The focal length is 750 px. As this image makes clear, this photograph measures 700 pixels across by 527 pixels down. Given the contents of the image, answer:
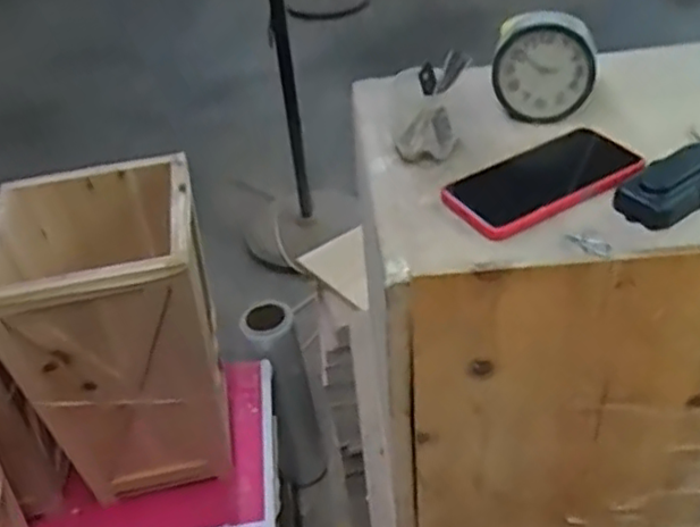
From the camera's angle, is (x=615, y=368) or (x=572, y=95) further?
(x=572, y=95)

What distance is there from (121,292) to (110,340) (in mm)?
83

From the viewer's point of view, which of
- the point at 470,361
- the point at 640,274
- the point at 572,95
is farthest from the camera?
the point at 572,95

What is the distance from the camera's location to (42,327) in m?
0.87

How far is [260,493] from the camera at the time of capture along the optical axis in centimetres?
112.8

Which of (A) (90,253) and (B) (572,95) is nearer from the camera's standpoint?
(B) (572,95)

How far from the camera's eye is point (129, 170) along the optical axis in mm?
1014

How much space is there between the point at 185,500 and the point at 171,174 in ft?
1.67

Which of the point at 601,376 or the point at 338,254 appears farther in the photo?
the point at 338,254

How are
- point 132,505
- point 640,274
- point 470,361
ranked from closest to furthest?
point 640,274 → point 470,361 → point 132,505

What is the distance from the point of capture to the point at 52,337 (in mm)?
887

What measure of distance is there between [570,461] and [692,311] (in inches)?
7.40

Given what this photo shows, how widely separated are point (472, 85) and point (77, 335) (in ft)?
1.82

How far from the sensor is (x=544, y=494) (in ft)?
2.33

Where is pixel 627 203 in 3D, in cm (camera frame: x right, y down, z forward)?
(21.8, -4.7, 58.4)

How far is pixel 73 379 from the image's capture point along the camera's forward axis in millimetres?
947

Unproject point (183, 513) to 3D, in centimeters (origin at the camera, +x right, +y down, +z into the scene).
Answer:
(-25.9, 38.9, 116.3)

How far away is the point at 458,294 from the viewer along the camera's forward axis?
1.794 ft

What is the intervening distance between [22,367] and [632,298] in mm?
714

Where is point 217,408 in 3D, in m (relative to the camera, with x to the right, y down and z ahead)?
(-0.183, 0.200, 1.031)

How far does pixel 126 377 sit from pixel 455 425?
49.6 cm

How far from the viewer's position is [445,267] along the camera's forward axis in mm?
552

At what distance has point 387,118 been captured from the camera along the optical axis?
0.70 m
